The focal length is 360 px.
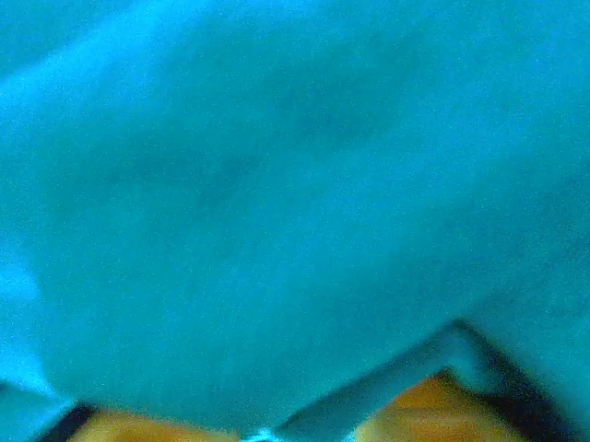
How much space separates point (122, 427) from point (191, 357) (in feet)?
0.05

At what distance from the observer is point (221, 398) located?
0.06 metres

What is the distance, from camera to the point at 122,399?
0.197 feet

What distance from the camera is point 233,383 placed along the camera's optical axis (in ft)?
0.18

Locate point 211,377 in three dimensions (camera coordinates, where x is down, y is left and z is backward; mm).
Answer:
(24, 12, -56)

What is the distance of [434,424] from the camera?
2.25 inches

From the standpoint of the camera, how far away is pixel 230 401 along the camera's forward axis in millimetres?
55

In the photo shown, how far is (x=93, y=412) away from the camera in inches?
2.34

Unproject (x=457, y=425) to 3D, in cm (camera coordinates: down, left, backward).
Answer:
(3.3, -2.7, -5.8)

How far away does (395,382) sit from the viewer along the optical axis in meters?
0.06

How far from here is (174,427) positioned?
0.186 ft

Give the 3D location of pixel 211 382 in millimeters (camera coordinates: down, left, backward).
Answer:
(25, 12, -56)

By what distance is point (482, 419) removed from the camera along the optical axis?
0.06m
